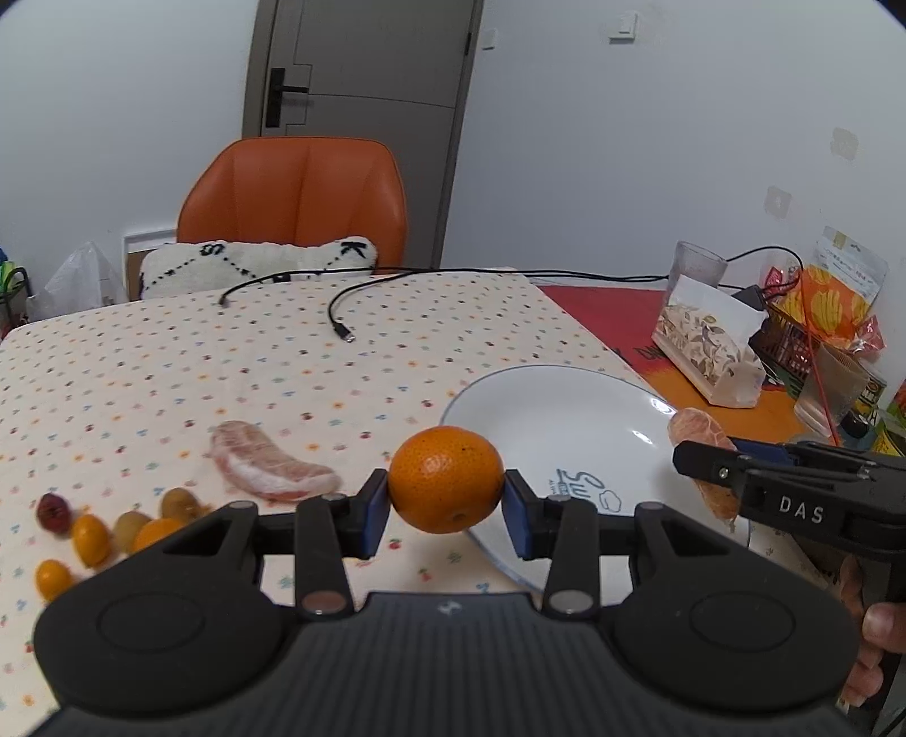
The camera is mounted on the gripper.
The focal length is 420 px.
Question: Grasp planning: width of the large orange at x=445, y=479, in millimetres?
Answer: approximately 38 millimetres

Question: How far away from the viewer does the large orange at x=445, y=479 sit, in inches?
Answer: approximately 5.1 inches

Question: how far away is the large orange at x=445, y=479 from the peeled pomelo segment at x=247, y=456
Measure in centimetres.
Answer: approximately 14.5 centimetres

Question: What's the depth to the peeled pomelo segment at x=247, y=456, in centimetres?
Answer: approximately 21.8 centimetres

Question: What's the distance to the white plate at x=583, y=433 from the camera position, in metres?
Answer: approximately 0.297 metres

